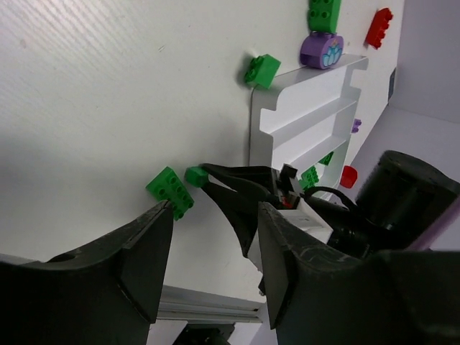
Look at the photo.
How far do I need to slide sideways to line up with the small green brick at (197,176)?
left: 2.5 cm
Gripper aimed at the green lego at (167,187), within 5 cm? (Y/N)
N
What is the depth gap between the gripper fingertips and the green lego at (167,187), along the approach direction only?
9.4 cm
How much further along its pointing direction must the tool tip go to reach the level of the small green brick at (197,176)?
11.4 cm
